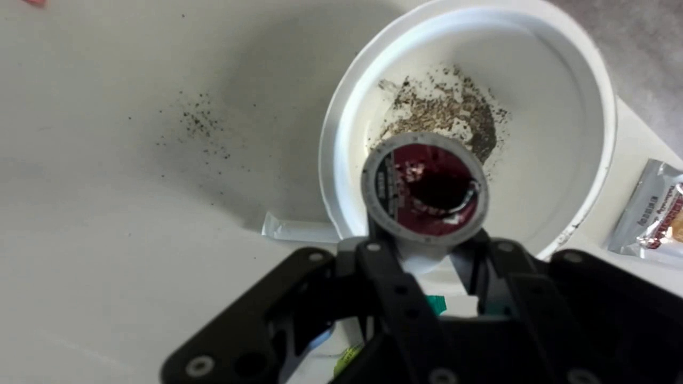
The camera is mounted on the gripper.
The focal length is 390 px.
A robot reported the silver packet at (653, 213) as the less distant object compared with the coffee pod. Was that report accurate?
[A] no
[B] yes
A
Which side edge of the image does the coffee pod manage to be nearer to than the silver packet at (653, 213), left or right?
[A] left
[B] right
A
If the camera were focused on the coffee pod, would switching to the silver packet at (653, 213) mean focusing farther away?
[A] no
[B] yes
B
Which way would you flick the coffee pod, right or left from the camera's view, to shrink its gap to the silver packet at (653, 213)?
[A] left
[B] right
B
